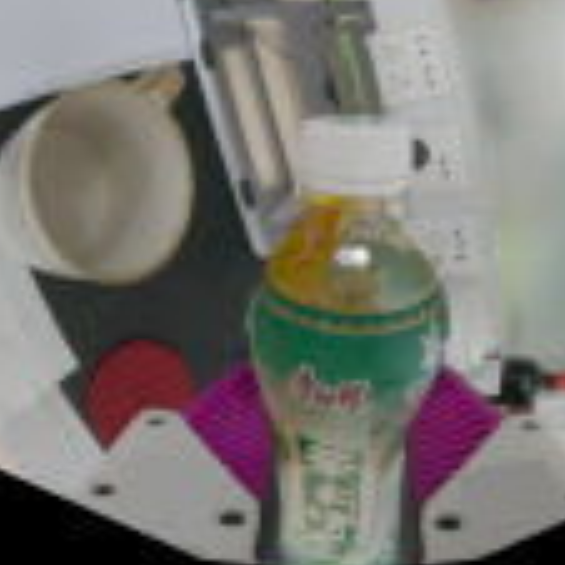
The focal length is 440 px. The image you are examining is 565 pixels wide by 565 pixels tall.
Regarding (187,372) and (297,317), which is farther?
(187,372)

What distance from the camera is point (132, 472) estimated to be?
0.282ft

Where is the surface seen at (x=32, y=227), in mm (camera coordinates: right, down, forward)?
(-107, -17, 163)

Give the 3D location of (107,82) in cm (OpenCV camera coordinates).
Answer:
(-8.5, -8.7, 17.7)

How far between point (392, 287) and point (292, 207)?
0.331 meters

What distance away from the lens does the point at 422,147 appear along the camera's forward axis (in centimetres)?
50.2

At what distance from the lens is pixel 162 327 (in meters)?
0.317

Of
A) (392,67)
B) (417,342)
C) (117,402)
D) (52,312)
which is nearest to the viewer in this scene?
(417,342)

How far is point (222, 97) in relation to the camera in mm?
346

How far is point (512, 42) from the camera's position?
0.419 m

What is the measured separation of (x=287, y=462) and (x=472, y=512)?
0.063 meters

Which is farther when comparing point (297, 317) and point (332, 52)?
point (332, 52)

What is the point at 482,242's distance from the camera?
21.09 inches

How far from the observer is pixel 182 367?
1.073 feet

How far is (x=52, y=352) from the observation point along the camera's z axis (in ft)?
0.802

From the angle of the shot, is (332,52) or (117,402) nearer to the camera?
(117,402)

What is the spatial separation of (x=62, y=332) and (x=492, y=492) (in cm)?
25.4

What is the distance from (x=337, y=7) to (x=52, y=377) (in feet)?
1.419

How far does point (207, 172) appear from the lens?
0.350 metres

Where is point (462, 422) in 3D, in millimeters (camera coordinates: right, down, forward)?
(45, 39, 105)

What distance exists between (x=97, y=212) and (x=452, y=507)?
25.3 centimetres

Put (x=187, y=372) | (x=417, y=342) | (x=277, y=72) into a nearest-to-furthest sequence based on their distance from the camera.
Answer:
(x=417, y=342)
(x=187, y=372)
(x=277, y=72)

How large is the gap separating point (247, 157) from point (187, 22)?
131mm
